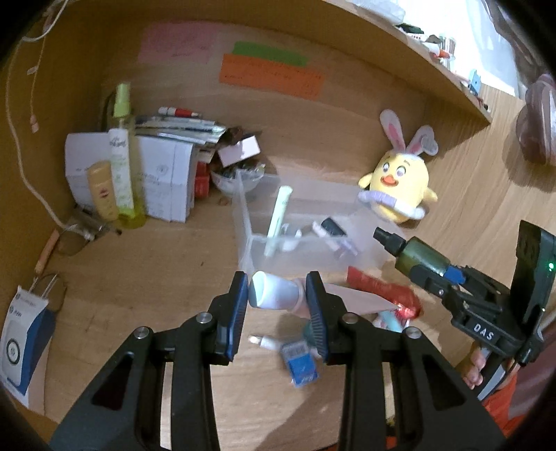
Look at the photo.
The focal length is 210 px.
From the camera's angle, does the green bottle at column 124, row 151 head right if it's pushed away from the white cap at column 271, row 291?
no
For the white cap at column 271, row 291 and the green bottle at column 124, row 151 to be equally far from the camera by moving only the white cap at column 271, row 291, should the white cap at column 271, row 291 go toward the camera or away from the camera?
away from the camera
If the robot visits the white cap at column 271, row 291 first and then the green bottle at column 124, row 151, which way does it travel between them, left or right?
left
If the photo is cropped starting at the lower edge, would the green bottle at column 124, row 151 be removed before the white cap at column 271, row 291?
no
